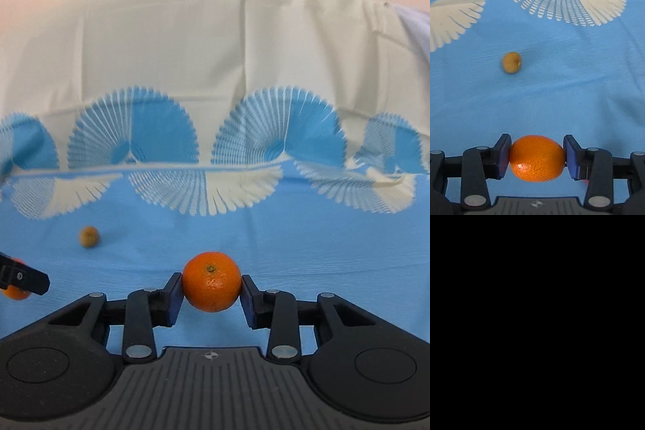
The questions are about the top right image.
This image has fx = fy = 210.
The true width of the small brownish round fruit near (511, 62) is 2.6 centimetres.
